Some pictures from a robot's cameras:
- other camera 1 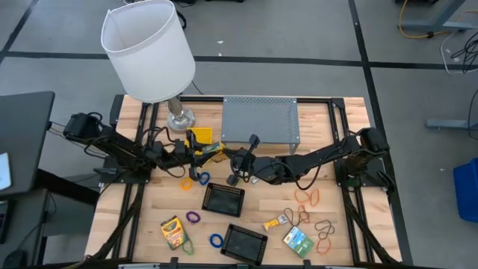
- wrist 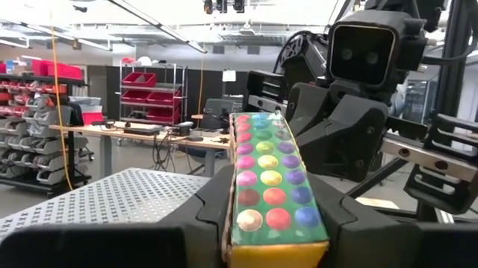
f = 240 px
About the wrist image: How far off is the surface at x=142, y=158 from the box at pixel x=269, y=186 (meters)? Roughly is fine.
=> 3.7 m
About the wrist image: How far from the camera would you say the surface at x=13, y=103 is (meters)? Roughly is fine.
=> 2.5 m
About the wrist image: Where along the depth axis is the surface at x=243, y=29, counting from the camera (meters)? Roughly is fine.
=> 4.7 m
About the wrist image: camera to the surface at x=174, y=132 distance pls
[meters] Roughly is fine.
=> 2.2 m
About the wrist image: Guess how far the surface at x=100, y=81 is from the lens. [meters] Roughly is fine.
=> 5.0 m
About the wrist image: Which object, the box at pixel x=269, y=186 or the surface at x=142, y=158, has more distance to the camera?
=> the surface at x=142, y=158
